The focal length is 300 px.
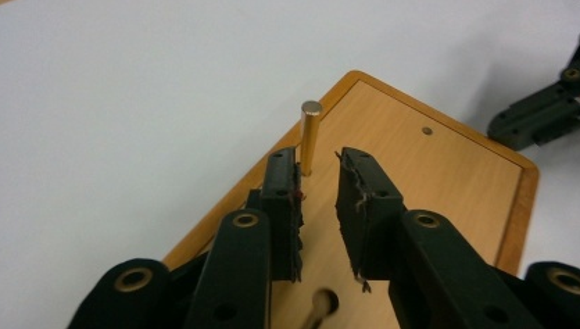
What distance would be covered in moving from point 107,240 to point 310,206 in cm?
9.5

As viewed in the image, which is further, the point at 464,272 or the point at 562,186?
the point at 562,186

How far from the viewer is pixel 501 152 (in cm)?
16.3

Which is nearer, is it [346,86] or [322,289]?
[322,289]

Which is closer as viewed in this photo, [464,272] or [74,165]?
[464,272]

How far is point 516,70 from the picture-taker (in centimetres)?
24.6

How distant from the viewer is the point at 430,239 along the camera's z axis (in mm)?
64

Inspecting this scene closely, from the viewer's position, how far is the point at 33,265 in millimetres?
129

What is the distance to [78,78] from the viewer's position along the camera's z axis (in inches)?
7.54

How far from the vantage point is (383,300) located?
0.369 feet

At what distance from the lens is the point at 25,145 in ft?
0.530

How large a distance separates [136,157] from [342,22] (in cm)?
19.8

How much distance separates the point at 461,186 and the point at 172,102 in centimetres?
17.1

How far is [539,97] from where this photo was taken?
0.532 ft

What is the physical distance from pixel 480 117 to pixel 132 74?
0.241m

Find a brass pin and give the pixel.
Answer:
[310,136]

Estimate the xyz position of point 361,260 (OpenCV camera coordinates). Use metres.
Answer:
(0.018, 0.024, 0.076)

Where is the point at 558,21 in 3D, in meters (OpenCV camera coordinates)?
(0.269, -0.143, 0.301)
